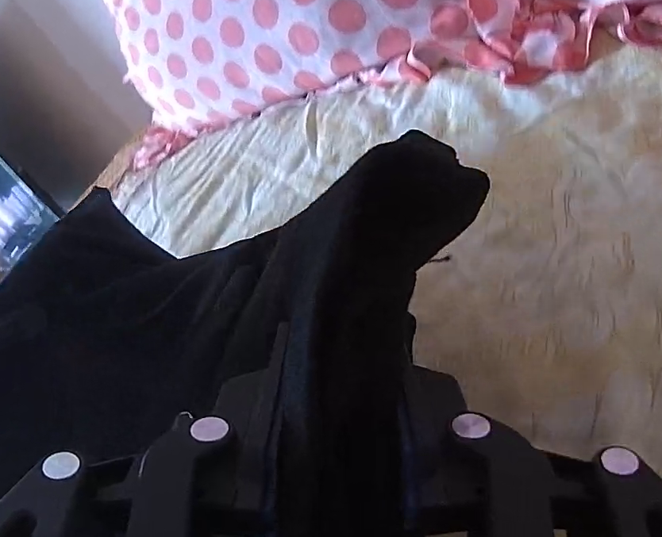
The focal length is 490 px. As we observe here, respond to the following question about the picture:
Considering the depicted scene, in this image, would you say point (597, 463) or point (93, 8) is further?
point (93, 8)

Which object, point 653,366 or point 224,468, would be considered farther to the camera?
point 653,366

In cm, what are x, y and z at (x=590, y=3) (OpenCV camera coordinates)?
(16.3, -16.0, 24.0)

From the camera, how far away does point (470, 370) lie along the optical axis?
0.172m

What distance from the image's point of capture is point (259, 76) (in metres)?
0.397

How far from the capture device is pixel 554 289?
0.560 feet

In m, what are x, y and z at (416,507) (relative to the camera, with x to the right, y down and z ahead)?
(0.013, 0.036, 0.067)

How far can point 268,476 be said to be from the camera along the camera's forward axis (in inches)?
2.94

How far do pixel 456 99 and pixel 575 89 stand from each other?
77 mm

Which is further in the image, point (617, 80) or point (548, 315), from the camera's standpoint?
point (617, 80)

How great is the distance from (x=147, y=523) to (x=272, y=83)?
0.390 m

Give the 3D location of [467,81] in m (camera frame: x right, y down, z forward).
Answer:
(0.086, -0.115, 0.281)

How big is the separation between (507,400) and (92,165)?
3.504 feet

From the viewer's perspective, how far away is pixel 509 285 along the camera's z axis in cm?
18.4

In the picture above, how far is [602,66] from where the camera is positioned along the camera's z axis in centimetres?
22.1

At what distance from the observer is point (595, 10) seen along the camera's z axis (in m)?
0.226

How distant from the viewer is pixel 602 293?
157mm

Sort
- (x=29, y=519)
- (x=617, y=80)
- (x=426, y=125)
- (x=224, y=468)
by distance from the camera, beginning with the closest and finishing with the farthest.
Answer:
(x=29, y=519)
(x=224, y=468)
(x=617, y=80)
(x=426, y=125)

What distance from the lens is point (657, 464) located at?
0.112 metres

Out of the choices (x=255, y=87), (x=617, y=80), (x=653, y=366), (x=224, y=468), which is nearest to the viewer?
(x=224, y=468)

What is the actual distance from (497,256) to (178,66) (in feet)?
1.240

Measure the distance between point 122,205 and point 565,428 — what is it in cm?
50.5

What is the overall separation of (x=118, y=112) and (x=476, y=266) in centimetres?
80.2
